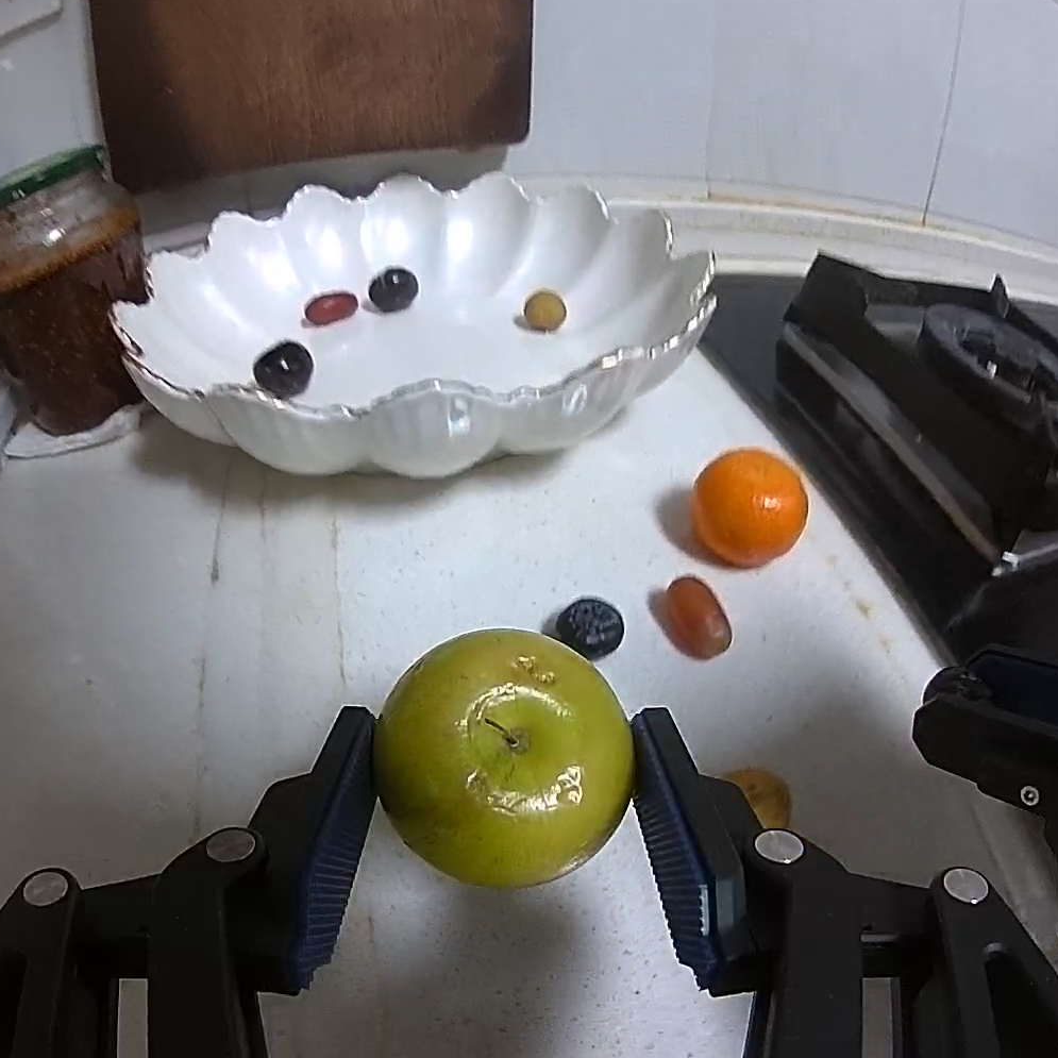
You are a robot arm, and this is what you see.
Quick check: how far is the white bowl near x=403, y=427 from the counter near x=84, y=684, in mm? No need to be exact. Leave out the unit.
148
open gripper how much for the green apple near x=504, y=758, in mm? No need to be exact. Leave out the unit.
44
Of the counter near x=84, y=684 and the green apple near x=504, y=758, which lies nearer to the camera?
green apple
